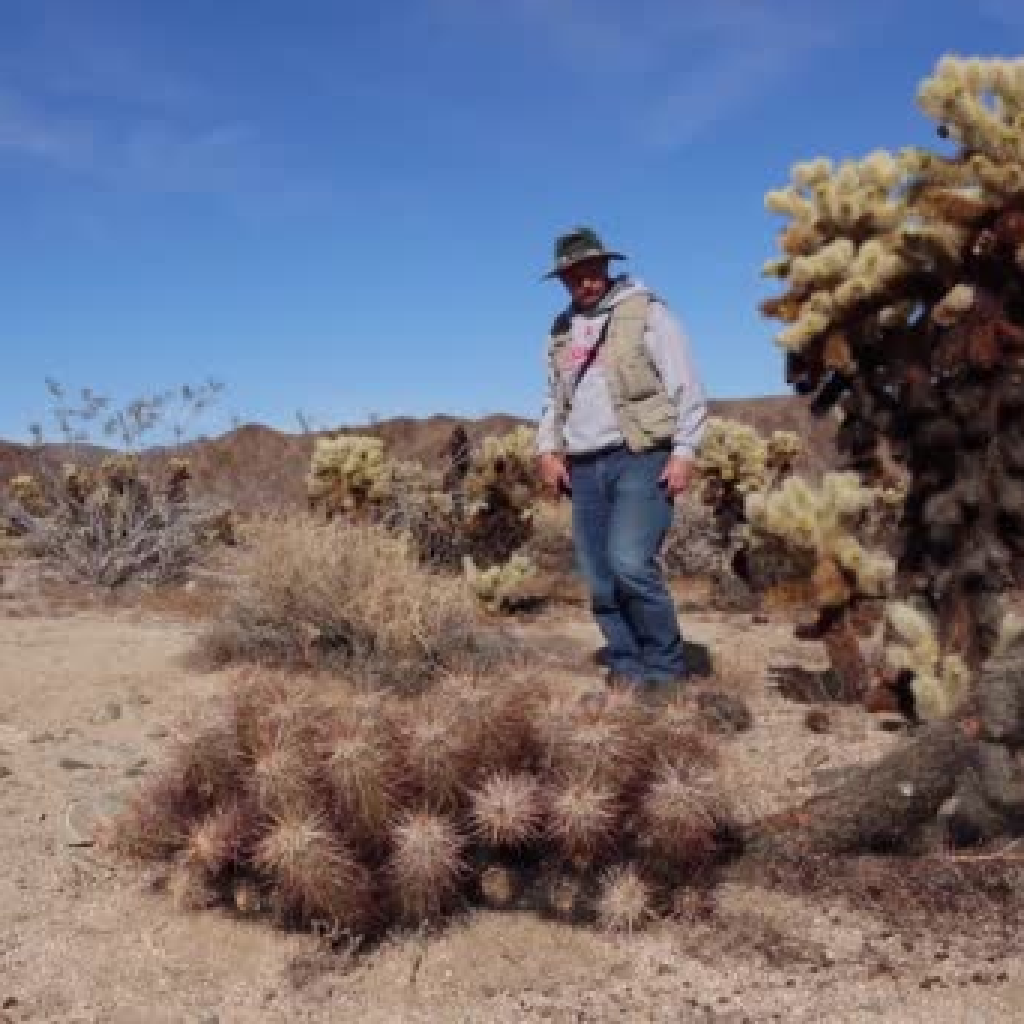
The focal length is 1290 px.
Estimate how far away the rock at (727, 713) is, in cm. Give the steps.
Opposite edges: (699, 710), (750, 710)
Actual span ~ 21.1 cm
Span in pixels = 750 - 699 = 51 px
Depth = focal length * actual span / span in pixels = 1290 * 21.1 / 51 = 533.7 cm
